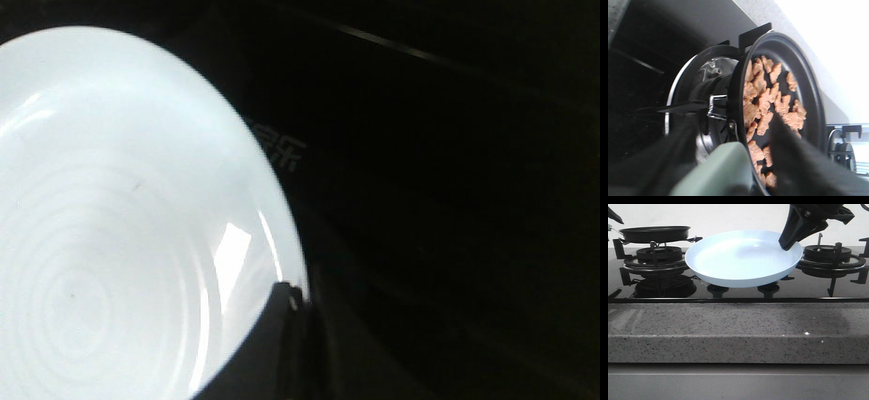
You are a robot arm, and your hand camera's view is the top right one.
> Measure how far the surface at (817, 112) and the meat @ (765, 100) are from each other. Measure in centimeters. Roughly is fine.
10 cm
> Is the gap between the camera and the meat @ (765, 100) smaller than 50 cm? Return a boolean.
True
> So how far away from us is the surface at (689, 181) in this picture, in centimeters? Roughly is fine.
8 cm
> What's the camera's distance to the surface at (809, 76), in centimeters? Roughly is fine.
25 cm
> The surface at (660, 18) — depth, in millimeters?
205 mm
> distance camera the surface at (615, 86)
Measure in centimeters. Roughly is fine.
16 cm
